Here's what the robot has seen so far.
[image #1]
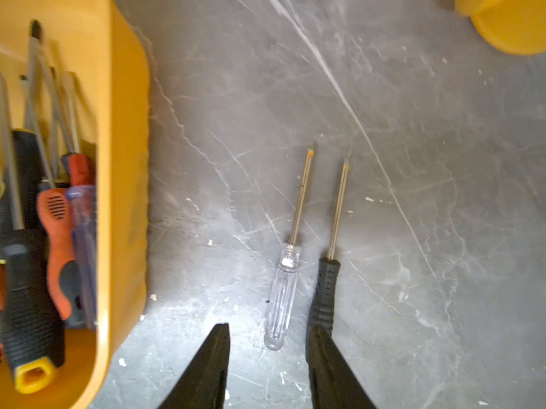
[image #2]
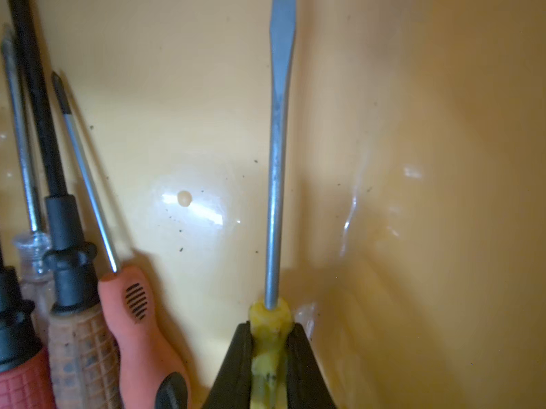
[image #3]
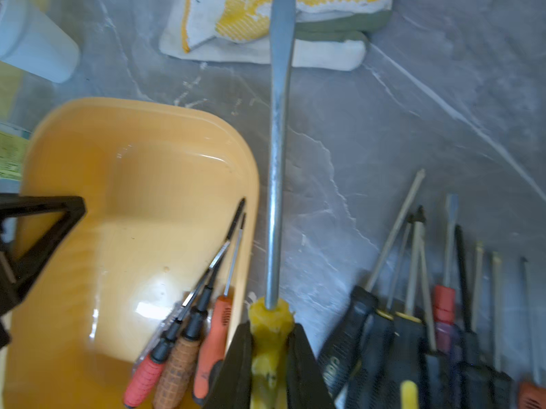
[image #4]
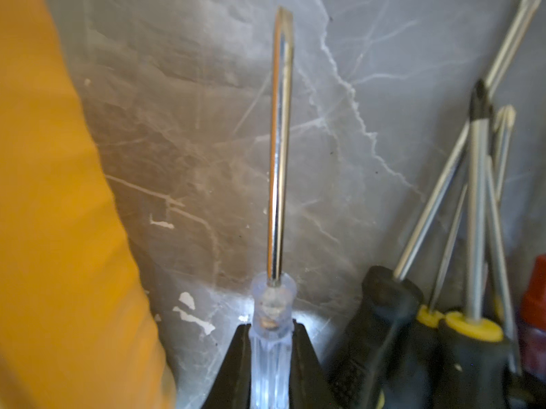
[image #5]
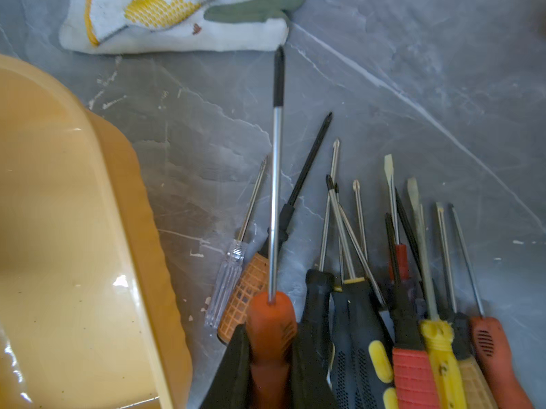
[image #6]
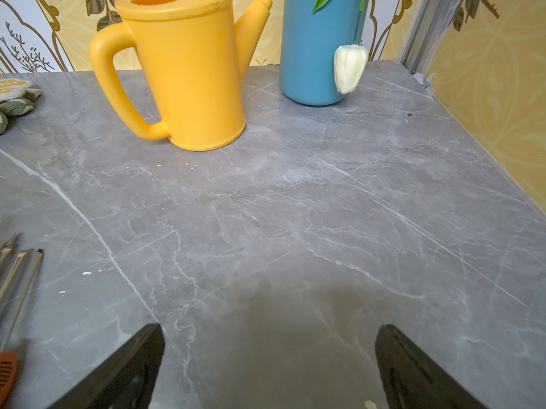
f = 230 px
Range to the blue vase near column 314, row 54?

260 mm

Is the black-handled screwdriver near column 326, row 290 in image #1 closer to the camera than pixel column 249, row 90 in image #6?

yes

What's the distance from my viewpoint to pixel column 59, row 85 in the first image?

160 mm

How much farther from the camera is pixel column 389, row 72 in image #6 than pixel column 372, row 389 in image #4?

287 mm

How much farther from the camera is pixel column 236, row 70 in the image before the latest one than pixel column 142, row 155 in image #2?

121 mm

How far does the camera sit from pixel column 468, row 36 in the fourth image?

83 mm

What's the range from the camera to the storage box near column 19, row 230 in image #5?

165 mm

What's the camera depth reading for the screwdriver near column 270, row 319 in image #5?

73 mm

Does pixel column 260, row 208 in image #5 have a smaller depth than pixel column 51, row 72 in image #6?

yes

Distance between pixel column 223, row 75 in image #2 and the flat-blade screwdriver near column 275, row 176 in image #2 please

41 mm

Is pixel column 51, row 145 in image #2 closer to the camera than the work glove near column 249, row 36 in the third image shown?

yes

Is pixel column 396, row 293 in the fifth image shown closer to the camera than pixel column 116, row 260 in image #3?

yes

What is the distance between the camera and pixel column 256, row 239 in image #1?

178 mm

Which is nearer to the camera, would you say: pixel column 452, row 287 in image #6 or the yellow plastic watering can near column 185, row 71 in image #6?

pixel column 452, row 287 in image #6

